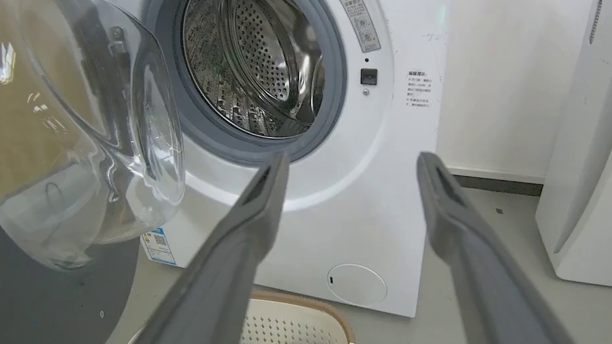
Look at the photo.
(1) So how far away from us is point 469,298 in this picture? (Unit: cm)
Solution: Roughly 6.8cm.
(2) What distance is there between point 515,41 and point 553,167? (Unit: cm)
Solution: About 32.0cm apart.
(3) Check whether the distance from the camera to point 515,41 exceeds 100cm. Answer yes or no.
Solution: no
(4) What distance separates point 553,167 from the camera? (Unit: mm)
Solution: Roughly 689mm.
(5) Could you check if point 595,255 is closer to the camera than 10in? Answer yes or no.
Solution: no
